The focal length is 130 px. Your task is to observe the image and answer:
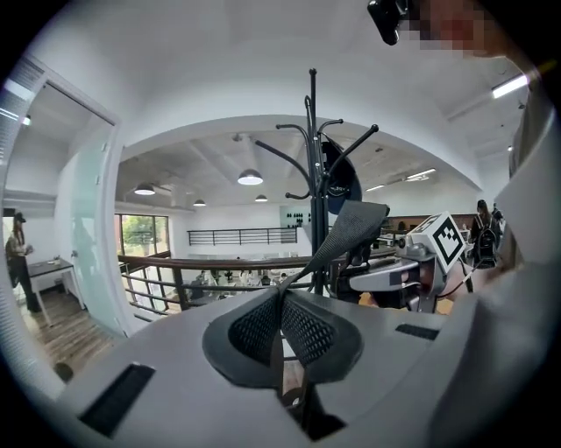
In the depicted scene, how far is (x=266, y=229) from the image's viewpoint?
6.653 metres

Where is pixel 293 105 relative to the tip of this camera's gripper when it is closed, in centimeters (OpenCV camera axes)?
(10.8, -105.3, 77.0)

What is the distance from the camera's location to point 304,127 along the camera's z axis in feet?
3.283

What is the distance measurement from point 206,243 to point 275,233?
11.639ft

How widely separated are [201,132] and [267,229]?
19.147ft

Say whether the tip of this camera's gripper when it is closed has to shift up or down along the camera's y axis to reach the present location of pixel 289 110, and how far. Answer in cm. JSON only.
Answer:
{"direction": "up", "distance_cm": 98.0}

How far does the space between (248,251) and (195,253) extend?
2.760 meters

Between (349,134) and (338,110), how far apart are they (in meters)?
0.246

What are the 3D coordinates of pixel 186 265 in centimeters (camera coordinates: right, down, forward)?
(-75.4, 33.2, 92.1)

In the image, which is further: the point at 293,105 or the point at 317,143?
the point at 293,105

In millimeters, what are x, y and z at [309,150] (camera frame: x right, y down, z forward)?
(100, -246, 396)

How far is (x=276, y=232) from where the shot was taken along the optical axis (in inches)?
268.56

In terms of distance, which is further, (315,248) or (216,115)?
(216,115)

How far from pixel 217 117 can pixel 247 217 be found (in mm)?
5728

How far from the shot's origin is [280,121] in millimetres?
929

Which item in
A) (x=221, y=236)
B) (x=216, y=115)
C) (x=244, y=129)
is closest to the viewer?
(x=216, y=115)

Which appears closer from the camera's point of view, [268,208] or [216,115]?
[216,115]

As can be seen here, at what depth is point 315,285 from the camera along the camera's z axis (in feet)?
1.344

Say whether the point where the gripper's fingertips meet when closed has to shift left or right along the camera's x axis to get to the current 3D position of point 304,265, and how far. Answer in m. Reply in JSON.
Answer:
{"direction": "right", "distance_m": 0.187}

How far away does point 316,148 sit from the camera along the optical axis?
380 millimetres

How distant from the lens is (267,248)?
6702 mm

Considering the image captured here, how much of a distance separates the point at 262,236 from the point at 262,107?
19.795 ft

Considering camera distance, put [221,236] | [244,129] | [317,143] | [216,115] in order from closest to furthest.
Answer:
1. [317,143]
2. [216,115]
3. [244,129]
4. [221,236]

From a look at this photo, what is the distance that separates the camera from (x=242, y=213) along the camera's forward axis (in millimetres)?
6382

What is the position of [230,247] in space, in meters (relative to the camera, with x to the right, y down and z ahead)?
(-2.445, 1.118, 6.305)

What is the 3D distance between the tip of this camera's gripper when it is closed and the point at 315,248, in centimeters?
31.1

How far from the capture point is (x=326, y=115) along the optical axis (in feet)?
2.931
